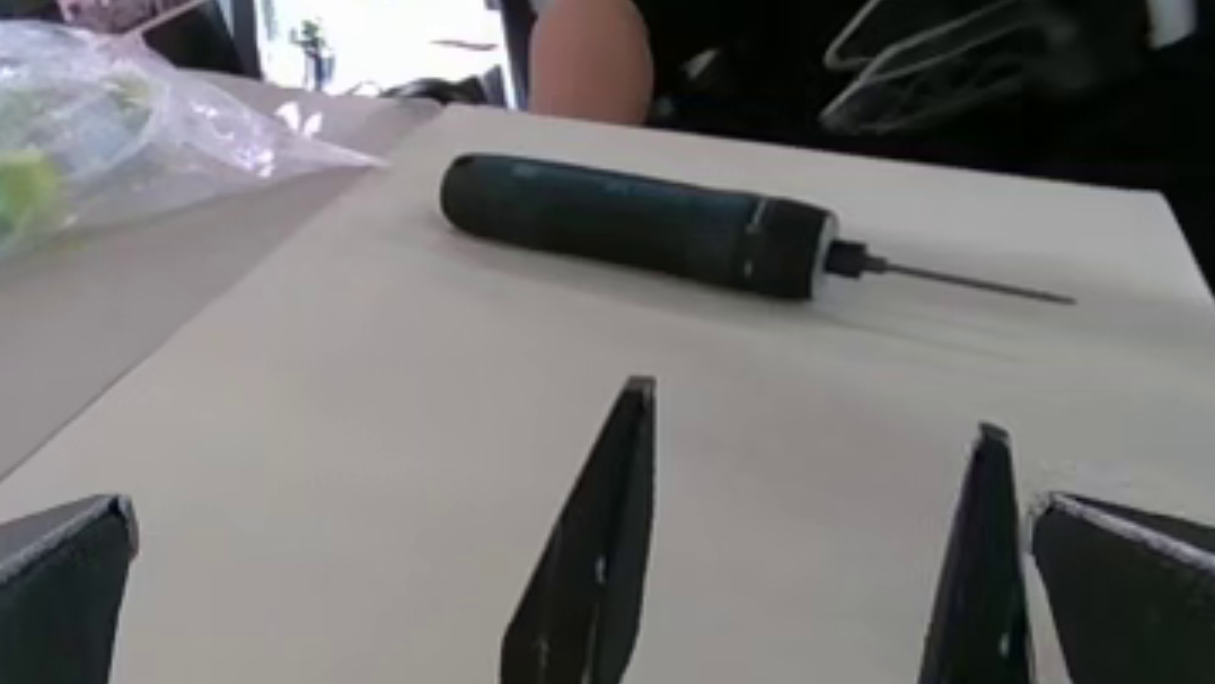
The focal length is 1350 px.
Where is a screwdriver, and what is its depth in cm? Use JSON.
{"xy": [719, 238], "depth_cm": 54.4}
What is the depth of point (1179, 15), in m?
0.427
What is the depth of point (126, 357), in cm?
48.0
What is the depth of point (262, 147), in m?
0.659
